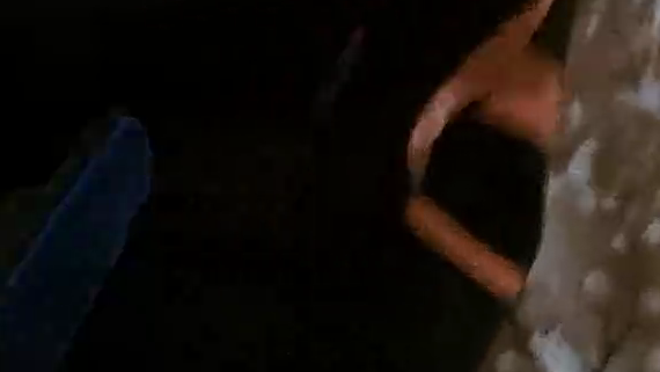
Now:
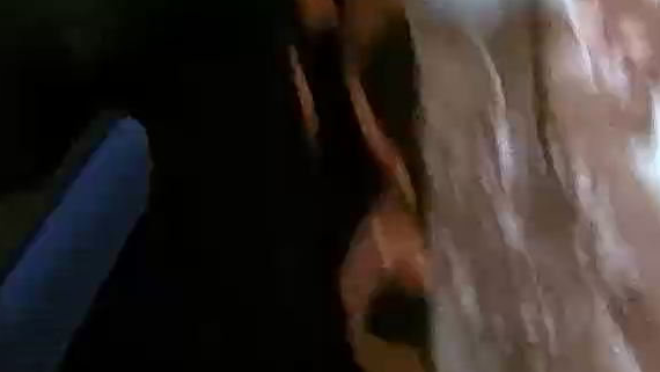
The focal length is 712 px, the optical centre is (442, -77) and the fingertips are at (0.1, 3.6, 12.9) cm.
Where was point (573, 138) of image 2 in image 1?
out of view
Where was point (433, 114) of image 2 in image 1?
out of view
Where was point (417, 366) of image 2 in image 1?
[509, 276]
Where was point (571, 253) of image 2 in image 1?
out of view
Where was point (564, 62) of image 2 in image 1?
out of view
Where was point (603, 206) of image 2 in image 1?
out of view
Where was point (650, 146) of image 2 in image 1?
out of view
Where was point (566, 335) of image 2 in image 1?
out of view
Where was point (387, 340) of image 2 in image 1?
[478, 240]
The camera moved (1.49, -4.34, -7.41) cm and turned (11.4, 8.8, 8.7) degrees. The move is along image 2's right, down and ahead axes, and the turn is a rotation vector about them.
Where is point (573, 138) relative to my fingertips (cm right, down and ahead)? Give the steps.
Same point in image 1: out of view, so can't triangulate
Depth ≈ 30.4 cm
Right of the camera ≈ 5.9 cm
Down from the camera ≈ 9.6 cm
From the fingertips = (right, down, depth) - fingertips = (5.9, 9.6, 30.4) - (0.1, 3.6, 12.9) = (5.8, 6.0, 17.5) cm
Is that point where the fingertips would close? no
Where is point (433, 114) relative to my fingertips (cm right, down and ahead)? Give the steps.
Same point in image 1: out of view, so can't triangulate
Depth ≈ 30.5 cm
Right of the camera ≈ -0.4 cm
Down from the camera ≈ 8.4 cm
From the fingertips = (right, down, depth) - fingertips = (-0.4, 8.4, 30.5) - (0.1, 3.6, 12.9) = (-0.5, 4.8, 17.6) cm
Is that point where the fingertips would close? no
